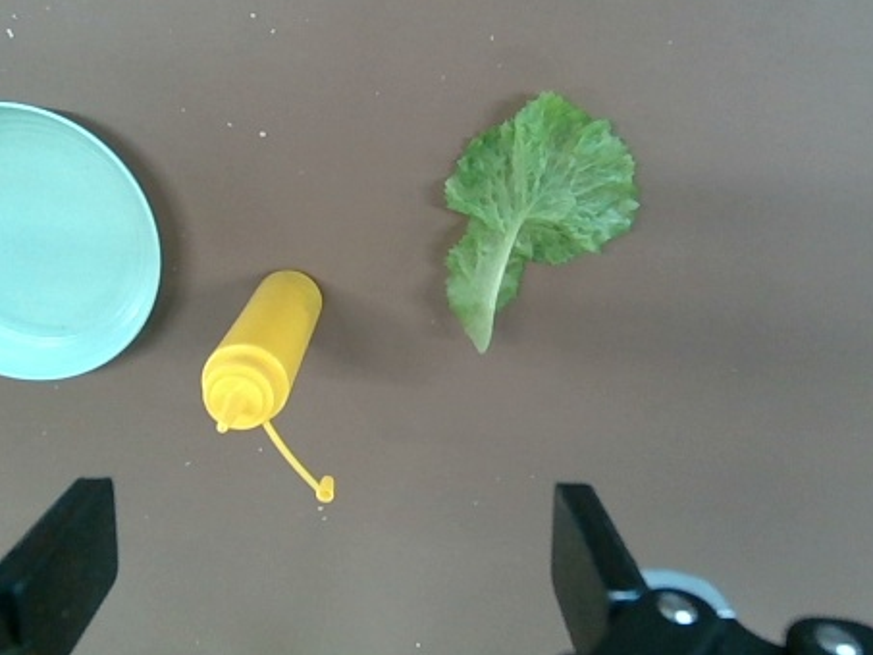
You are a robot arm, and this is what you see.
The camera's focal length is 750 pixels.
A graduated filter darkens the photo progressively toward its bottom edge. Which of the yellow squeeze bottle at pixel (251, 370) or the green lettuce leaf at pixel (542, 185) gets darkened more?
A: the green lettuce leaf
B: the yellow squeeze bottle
B

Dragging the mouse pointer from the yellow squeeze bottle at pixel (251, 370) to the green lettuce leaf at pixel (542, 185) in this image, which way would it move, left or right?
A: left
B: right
B

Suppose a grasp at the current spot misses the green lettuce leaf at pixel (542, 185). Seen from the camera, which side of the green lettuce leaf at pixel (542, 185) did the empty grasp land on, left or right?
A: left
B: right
A

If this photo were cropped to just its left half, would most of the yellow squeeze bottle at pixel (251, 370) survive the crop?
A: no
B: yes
B

